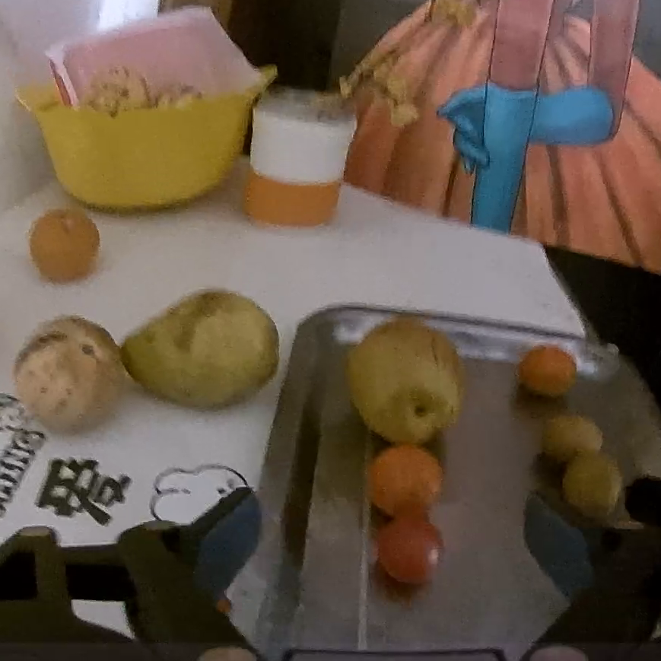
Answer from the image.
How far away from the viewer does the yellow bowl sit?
Approx. 360 mm

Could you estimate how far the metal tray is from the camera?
Approx. 186 mm

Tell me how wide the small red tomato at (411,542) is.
Approx. 24 mm

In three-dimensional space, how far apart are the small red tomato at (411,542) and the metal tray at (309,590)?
Approx. 40 mm

